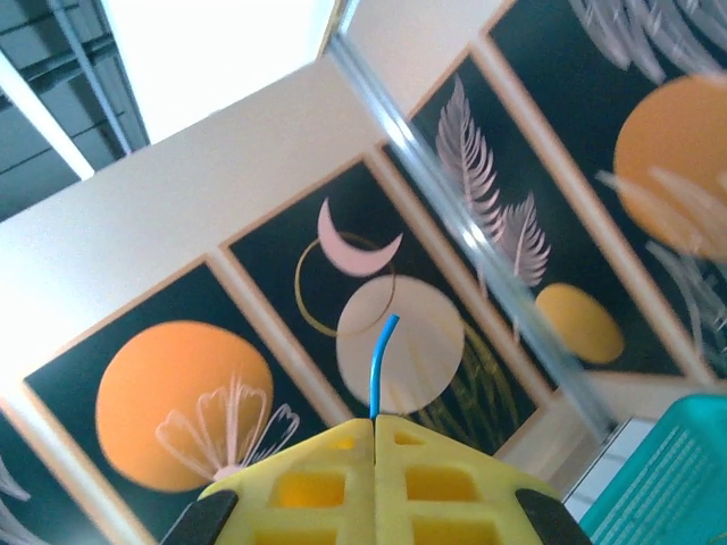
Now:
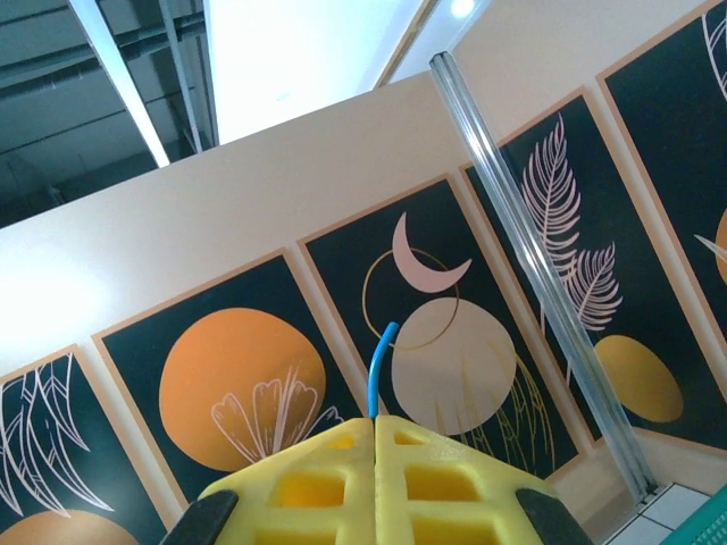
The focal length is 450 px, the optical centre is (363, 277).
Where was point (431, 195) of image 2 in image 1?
[350, 178]
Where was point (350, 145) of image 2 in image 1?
[258, 140]
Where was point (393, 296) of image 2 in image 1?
[328, 285]
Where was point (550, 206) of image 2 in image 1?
[467, 168]
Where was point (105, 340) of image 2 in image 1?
[29, 380]
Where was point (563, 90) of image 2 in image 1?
[453, 50]
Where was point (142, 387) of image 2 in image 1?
[78, 422]
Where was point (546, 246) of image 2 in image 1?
[473, 209]
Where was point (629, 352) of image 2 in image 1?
[568, 299]
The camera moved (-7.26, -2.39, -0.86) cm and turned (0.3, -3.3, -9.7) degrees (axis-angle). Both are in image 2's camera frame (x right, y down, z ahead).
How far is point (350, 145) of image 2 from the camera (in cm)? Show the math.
In image 1: (258, 140)
Lens distortion: small
Without the rotation = (258, 140) rotated by (-0.3, 3.3, 9.7) degrees = (309, 131)
Parallax in x = 309 − 350 = -41 px
Pixels from centre = 309 − 363 = -54 px
Depth = (focal length × move right − pixels from centre × move ahead) / parallax = (450 × (-7.26) − (-54) × (-0.86)) / (-41) = (-3267 − 46.44) / (-41) = -3313.44 / (-41) = 80.8 cm
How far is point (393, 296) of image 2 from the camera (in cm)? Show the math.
In image 1: (328, 285)
Lens distortion: small
Without the rotation = (328, 285) rotated by (-0.3, 3.3, 9.7) degrees = (353, 284)
Parallax in x = 353 − 393 = -40 px
Pixels from centre = 353 − 363 = -10 px
Depth = (focal length × move right − pixels from centre × move ahead) / parallax = (450 × (-7.26) − (-10) × (-0.86)) / (-40) = (-3267 − 8.6) / (-40) = -3275.6 / (-40) = 81.9 cm
